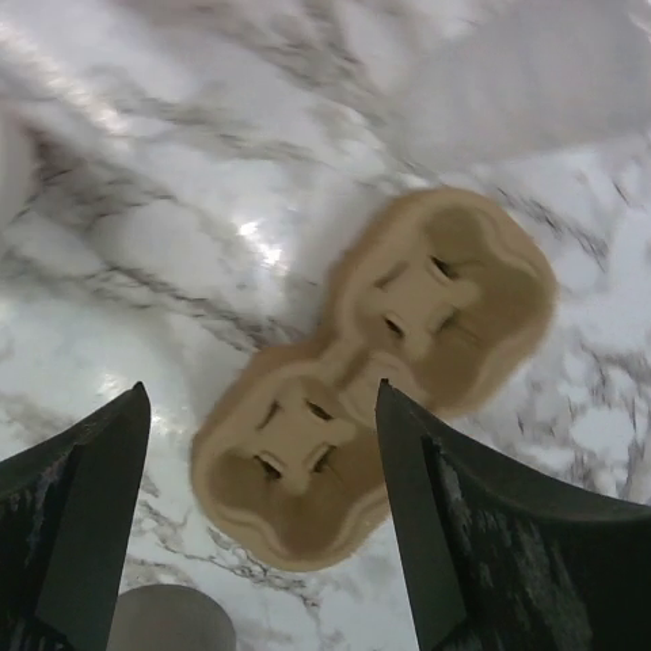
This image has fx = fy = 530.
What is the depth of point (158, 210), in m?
0.300
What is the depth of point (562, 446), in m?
0.381
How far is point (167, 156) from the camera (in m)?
0.295
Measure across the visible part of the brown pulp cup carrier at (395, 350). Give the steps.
Real size ≈ 21.3 cm
Opposite edges: (230, 536), (511, 220)
Apparent size = √((511 - 230)² + (536 - 220)²) = 423 px
